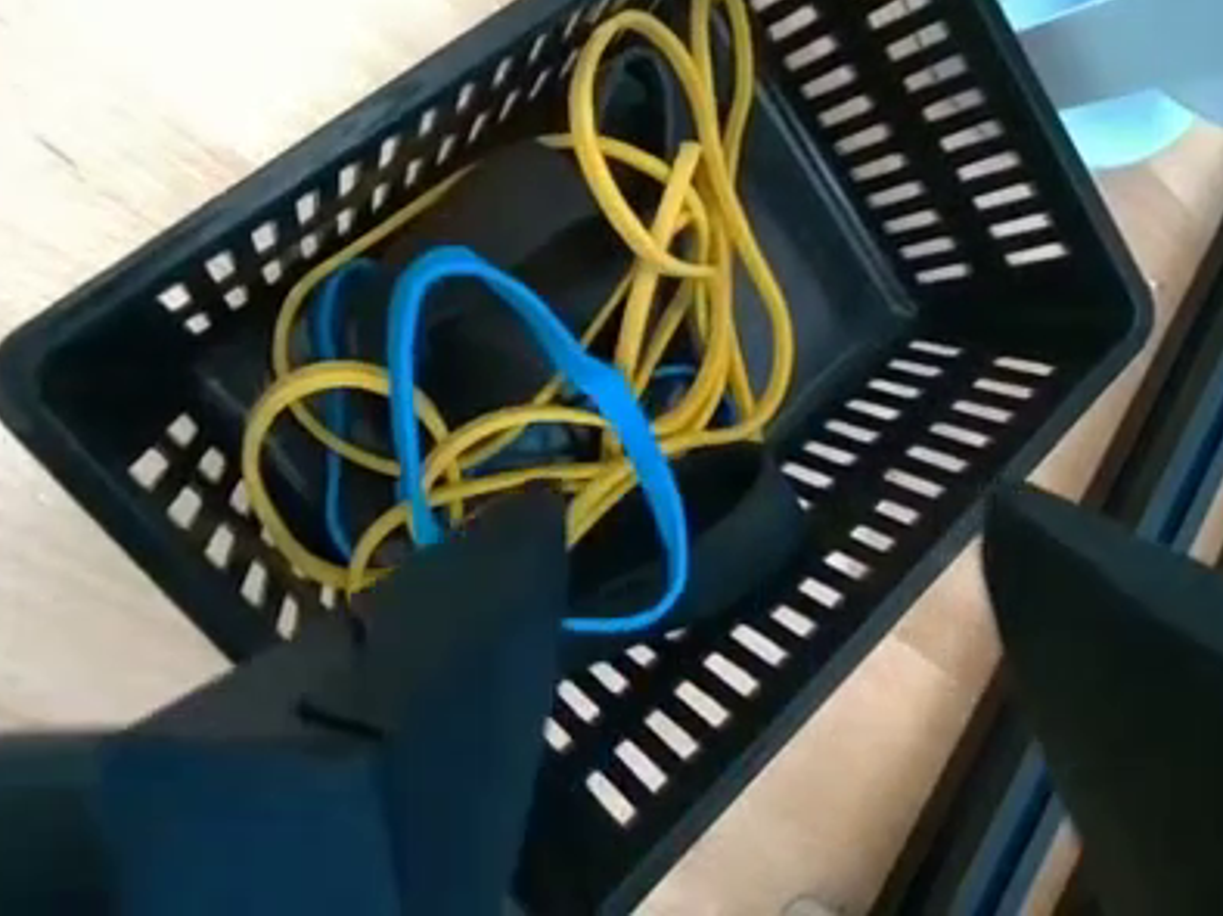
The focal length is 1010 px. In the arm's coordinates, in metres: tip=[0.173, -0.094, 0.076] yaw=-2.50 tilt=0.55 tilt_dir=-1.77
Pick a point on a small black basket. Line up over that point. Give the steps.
Small black basket: at (951, 262)
Spot straight below the gripper: (576, 456)
Gap right in the image ≈ 0.085 m
Gap up in the image ≈ 0.038 m
Image right, in the arm's axes = (cos(yaw), sin(yaw)) = (cos(-2.50), sin(-2.50)) = (-0.801, -0.598)
Image up, in the arm's axes = (-sin(yaw), cos(yaw)) = (0.598, -0.801)
Move = gap right · image right + gap up · image up = 0.085 · (-0.801, -0.598) + 0.038 · (0.598, -0.801) = (-0.045, -0.081) m
Target = tip + move = (0.173, -0.094) + (-0.045, -0.081) = (0.128, -0.175) m
Length of the move = √((-0.045)² + (-0.081)²) = 0.093 m
Lined up before moving (within 0.02 m)? 0.093 ≥ 0.02, so no
